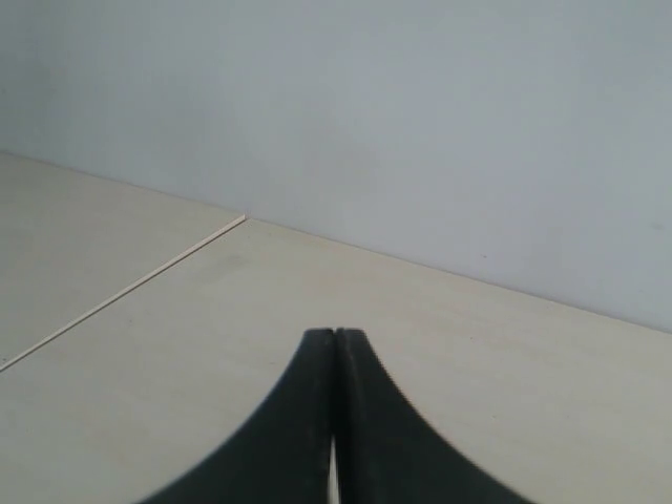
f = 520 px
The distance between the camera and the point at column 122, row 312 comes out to 53.5 cm.
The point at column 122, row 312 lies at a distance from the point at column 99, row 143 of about 44.0 cm.
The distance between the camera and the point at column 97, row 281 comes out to 58.2 cm.
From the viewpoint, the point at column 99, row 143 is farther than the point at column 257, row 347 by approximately 36.2 cm.
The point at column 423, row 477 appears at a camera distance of 6.4 cm.
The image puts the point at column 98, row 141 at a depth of 86.9 cm.
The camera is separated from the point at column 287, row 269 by 66.5 cm.
